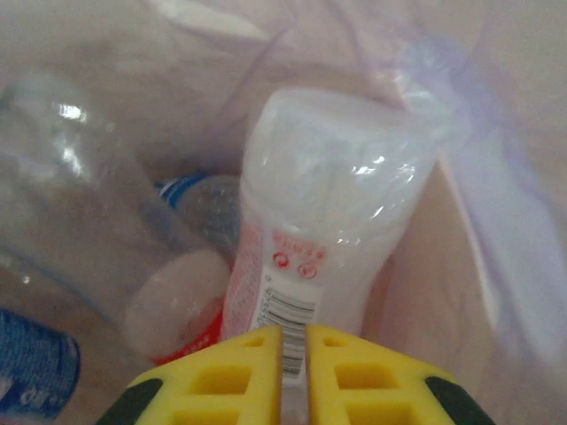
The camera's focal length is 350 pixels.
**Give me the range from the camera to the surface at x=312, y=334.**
8.2 centimetres.

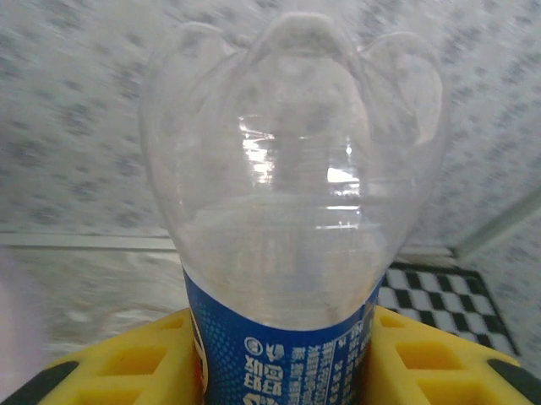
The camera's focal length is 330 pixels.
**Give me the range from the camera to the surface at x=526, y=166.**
61.4 centimetres.

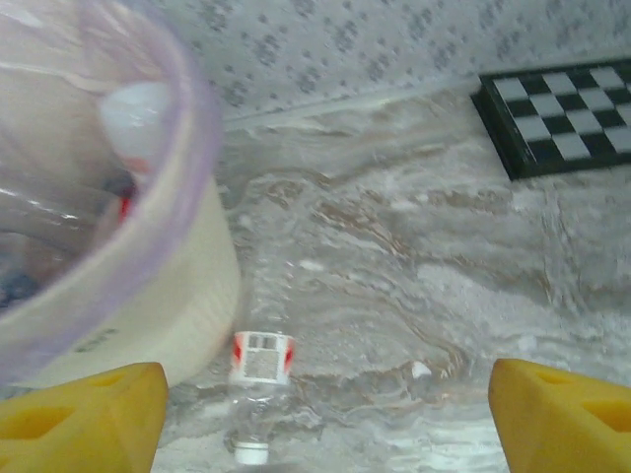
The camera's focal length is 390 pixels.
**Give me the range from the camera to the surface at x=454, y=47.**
62.5 centimetres.

